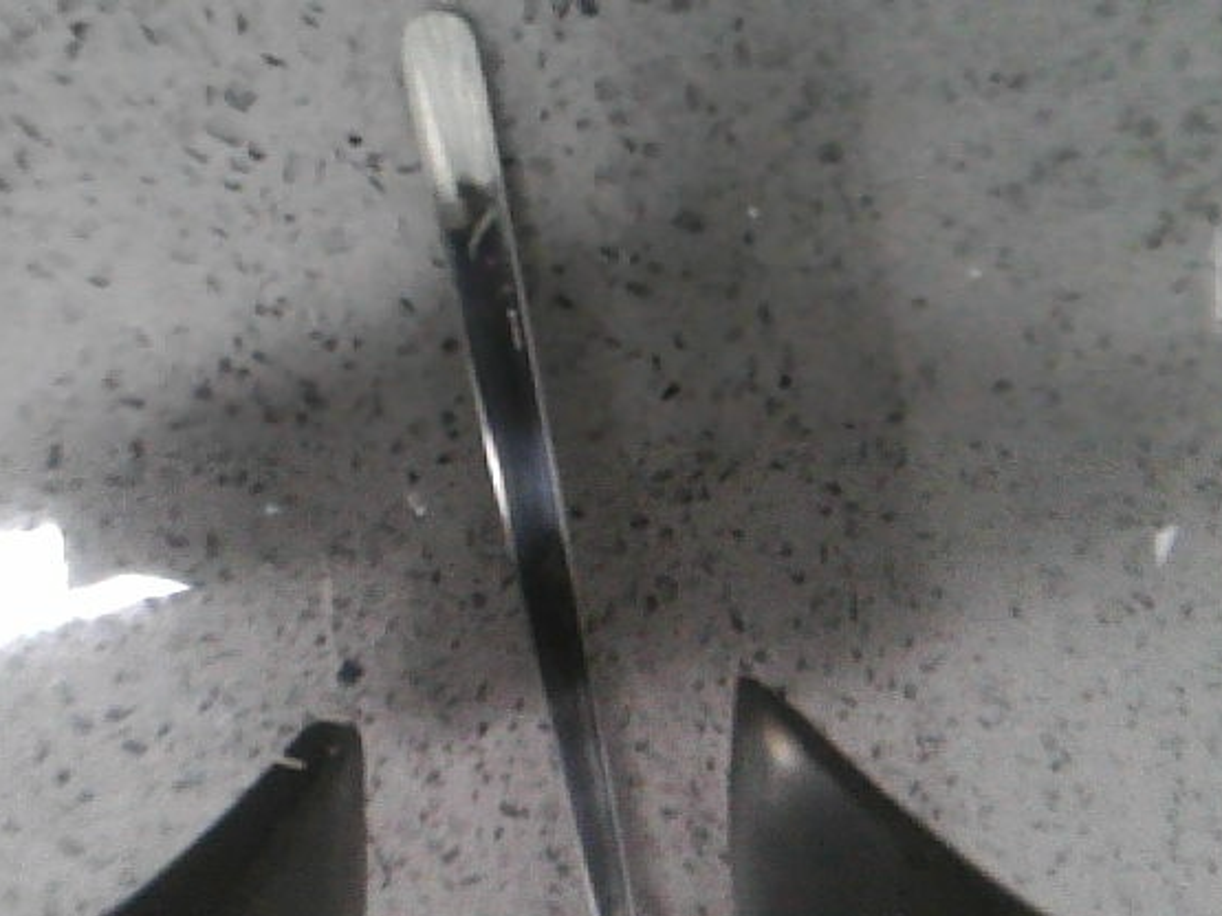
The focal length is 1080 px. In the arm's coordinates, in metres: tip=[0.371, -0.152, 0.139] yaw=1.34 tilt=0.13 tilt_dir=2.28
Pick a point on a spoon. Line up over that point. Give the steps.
Spoon: pixel (445, 86)
Spot straight below the gripper: (541, 683)
Error right in the image ≈ -0.009 m
Error up in the image ≈ 0.076 m
Image right, in the arm's axes = (cos(yaw), sin(yaw)) = (cos(1.34), sin(1.34)) = (0.229, 0.973)
Image up, in the arm's axes = (-sin(yaw), cos(yaw)) = (-0.973, 0.229)
Move = error right · image right + error up · image up = -0.009 · (0.229, 0.973) + 0.076 · (-0.973, 0.229) = (-0.076, 0.009) m
New position = tip + move = (0.371, -0.152) + (-0.076, 0.009) = (0.295, -0.143) m
Distance to move = √((-0.076)² + 0.009²) = 0.077 m
Lined up already (within 0.02 m)? 0.077 ≥ 0.02, so no
